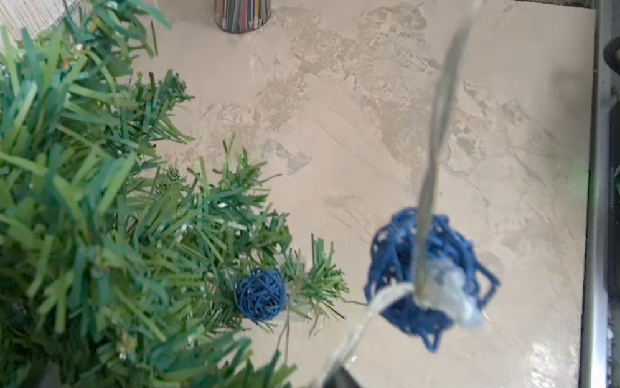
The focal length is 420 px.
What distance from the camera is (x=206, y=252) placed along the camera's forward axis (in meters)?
0.16

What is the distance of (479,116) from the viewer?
50.9 centimetres

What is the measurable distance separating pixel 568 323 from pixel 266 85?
1.169 ft

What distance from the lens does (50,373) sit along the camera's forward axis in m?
0.07

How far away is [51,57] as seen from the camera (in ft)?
0.33

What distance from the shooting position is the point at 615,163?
1.539 ft

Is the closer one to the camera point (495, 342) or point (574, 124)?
point (495, 342)

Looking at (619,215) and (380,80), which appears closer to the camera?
(619,215)

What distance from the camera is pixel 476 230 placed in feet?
1.44

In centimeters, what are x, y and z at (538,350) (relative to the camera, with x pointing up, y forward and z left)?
(-10.8, 39.3, -16.3)

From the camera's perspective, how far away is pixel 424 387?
0.37 m

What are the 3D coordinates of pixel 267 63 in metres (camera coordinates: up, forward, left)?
(0.163, 0.552, 0.058)

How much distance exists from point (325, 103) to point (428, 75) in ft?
0.41

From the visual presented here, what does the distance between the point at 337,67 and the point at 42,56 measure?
473mm

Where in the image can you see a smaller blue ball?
(259, 295)

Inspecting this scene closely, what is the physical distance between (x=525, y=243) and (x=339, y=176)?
6.43 inches

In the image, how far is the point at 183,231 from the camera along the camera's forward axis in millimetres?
151

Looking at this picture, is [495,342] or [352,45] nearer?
[495,342]
